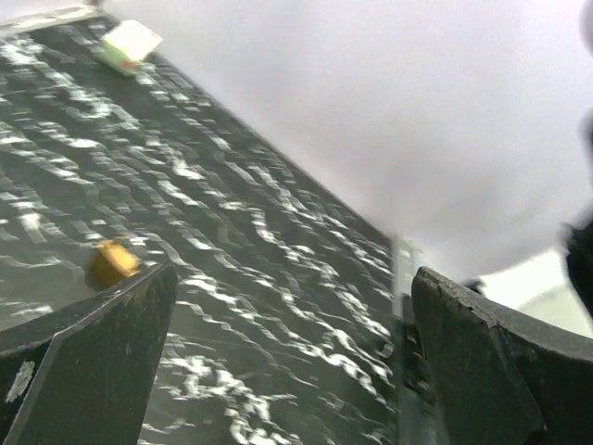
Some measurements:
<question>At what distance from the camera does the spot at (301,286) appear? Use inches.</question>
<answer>23.0 in</answer>
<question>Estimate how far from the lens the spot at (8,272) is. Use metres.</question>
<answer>0.348 m</answer>
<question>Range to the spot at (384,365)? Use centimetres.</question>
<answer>59.0 cm</answer>
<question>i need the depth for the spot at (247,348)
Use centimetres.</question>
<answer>45.6 cm</answer>
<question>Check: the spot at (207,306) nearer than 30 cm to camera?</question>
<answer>No</answer>
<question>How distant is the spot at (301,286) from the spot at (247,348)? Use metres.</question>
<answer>0.151 m</answer>
